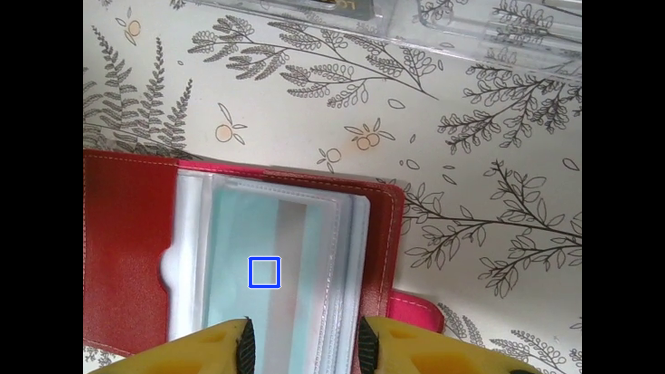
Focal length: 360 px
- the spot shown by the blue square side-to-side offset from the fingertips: 1.7 centimetres to the left
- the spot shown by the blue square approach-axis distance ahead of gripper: 5.1 centimetres
